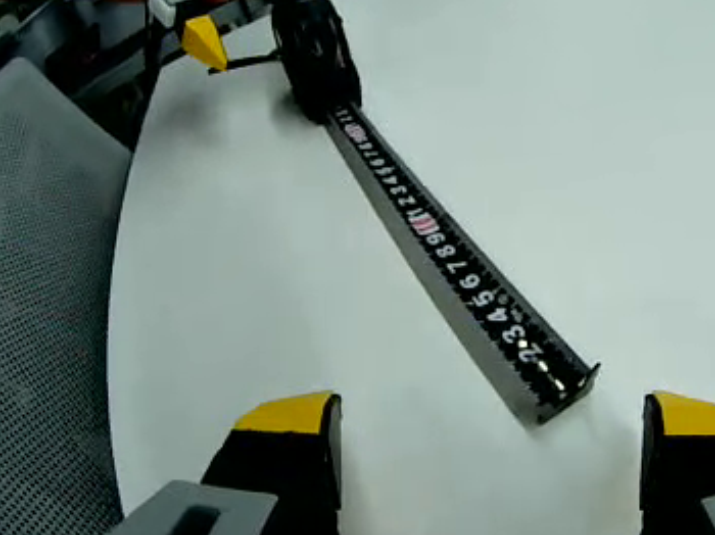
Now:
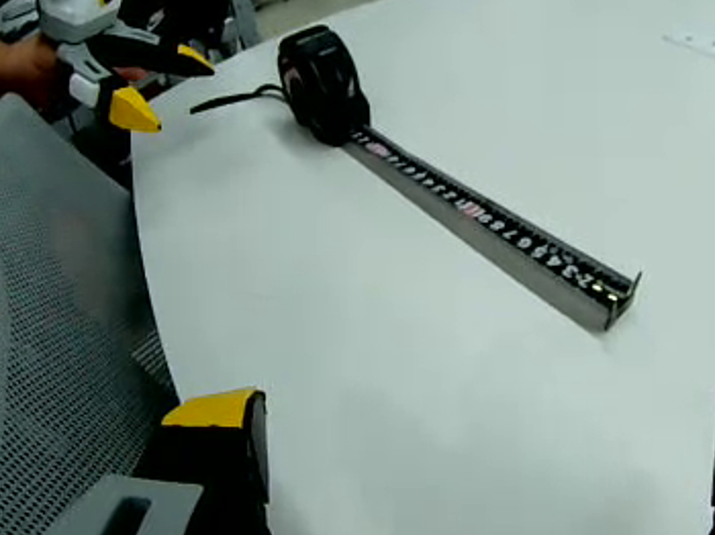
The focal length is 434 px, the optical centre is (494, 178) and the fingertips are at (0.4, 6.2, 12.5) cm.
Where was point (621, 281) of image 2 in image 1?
[576, 364]
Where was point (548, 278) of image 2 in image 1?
[486, 338]
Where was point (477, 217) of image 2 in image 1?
[425, 235]
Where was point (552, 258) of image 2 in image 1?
[498, 310]
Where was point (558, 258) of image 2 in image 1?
[505, 311]
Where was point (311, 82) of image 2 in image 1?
[292, 52]
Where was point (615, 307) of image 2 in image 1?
[560, 398]
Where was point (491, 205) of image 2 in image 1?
[448, 221]
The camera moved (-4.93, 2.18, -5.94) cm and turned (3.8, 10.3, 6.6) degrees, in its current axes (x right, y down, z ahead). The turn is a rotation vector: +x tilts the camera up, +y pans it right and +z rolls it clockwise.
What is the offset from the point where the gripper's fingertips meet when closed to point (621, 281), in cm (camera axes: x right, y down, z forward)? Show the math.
Match in image 1: (576, 364)
Lens distortion: noticeable, but triangulation still works here
Without the rotation = (576, 364) rotated by (-3.8, -10.3, -6.6) degrees = (521, 388)
Shift in y = 388 − 281 = 107 px
Pixels from centre = 388 − 178 = 210 px
Depth = (focal length × move down − pixels from centre × move ahead) ÷ shift = (434 × 2.18 − 210 × (-5.94)) ÷ 107 = (946.12 − (-1247.4)) ÷ 107 = 2193.52 ÷ 107 = 20.5 cm
Right of the camera ≈ 6.3 cm
Down from the camera ≈ 5.2 cm
From the fingertips = (right, down, depth) − fingertips = (6.3, 5.2, 20.5) − (0.4, 6.2, 12.5) = (5.9, -1.0, 8.0) cm
Between the fingers? no
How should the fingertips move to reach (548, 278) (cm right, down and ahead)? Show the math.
Match in image 1: (486, 338)
Lens distortion: small
Without the rotation = (486, 338) rotated by (-3.8, -10.3, -6.6) degrees = (427, 379)
Shift in x = 427 − 548 = -121 px
Pixels from centre = 427 − 494 = -67 px
Depth = (focal length × move right − pixels from centre × move ahead) ÷ shift = (434 × (-4.93) − (-67) × (-5.94)) ÷ (-121) = (-2139.62 − 397.98) ÷ (-121) = -2537.6 ÷ (-121) = 21.0 cm
Right of the camera ≈ 2.7 cm
Down from the camera ≈ 5.0 cm
From the fingertips = (right, down, depth) − fingertips = (2.7, 5.0, 21.0) − (0.4, 6.2, 12.5) = (2.3, -1.2, 8.5) cm
Between the fingers? no
